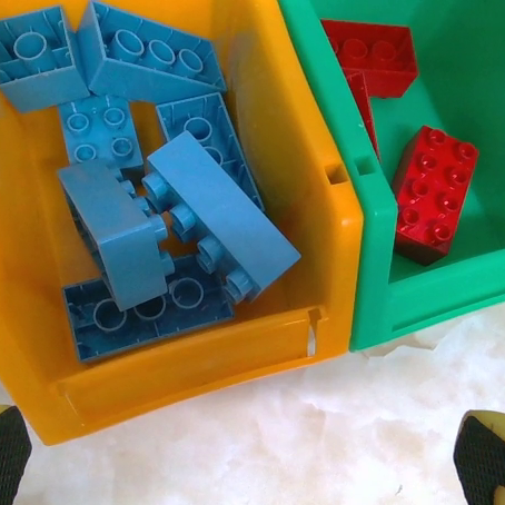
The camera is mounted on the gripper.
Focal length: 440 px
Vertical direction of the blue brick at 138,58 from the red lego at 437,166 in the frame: up
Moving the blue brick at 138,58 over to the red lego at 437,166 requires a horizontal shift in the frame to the right.
